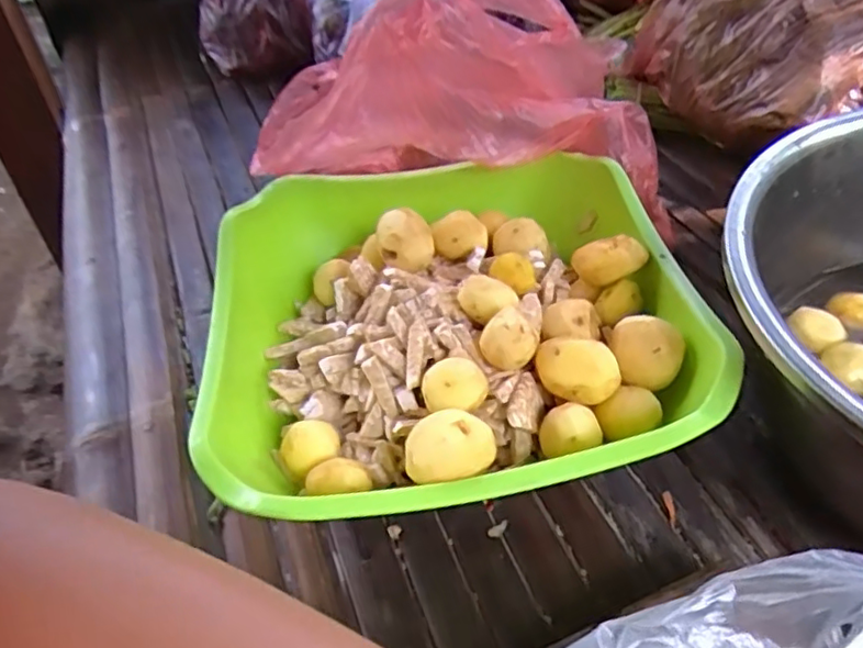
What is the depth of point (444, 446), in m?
0.318
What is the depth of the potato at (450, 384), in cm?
35.6
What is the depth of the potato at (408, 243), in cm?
44.9
